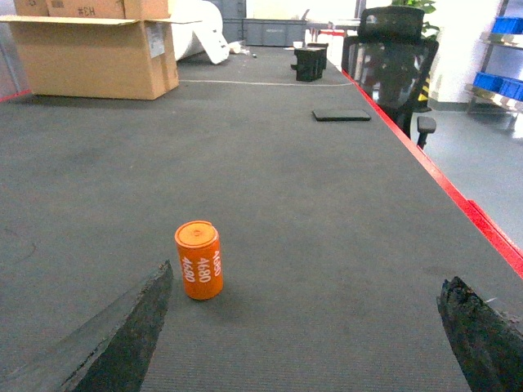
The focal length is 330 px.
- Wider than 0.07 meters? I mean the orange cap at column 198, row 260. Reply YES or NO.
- NO
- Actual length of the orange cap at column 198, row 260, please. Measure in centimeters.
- approximately 9.2 centimeters
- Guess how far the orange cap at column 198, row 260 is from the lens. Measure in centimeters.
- approximately 34.1 centimeters
